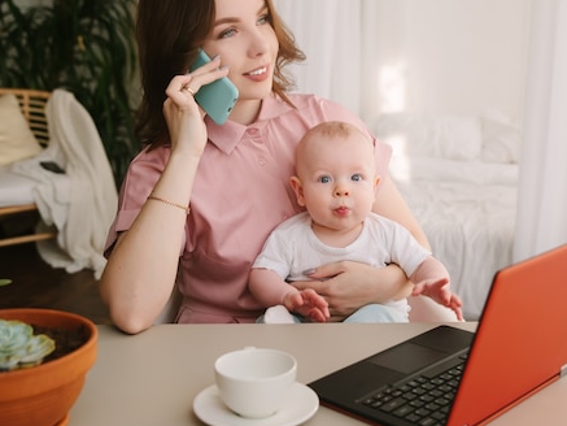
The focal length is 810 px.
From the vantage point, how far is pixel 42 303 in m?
3.73

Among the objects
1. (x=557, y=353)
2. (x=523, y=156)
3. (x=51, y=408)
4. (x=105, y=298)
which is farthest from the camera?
(x=523, y=156)

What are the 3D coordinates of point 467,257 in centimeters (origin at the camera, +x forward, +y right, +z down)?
(309, 71, 17)

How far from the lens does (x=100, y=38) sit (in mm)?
5103

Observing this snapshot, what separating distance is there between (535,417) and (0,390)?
1.91 feet

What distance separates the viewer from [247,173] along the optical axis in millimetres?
1629

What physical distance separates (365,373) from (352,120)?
2.85 feet

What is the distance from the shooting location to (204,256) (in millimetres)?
1580

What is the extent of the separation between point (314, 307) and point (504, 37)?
3843 millimetres

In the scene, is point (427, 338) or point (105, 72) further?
point (105, 72)

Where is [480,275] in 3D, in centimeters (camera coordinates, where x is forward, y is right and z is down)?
(309, 76, 24)

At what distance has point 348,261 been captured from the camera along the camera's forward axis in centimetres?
154

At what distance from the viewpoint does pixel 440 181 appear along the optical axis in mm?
3954

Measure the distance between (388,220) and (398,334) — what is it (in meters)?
0.46

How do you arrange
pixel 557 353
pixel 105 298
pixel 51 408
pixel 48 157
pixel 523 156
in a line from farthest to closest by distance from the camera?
pixel 48 157
pixel 523 156
pixel 105 298
pixel 557 353
pixel 51 408

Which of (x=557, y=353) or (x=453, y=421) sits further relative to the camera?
(x=557, y=353)

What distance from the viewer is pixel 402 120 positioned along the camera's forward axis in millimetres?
4445

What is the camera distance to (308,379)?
1.04m

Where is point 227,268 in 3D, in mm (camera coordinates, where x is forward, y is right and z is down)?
(1579, -107, 106)

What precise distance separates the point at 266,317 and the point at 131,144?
4078 mm

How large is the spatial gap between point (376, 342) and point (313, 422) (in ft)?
0.88

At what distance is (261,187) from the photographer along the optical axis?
1.63 metres

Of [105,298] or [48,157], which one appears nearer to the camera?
[105,298]
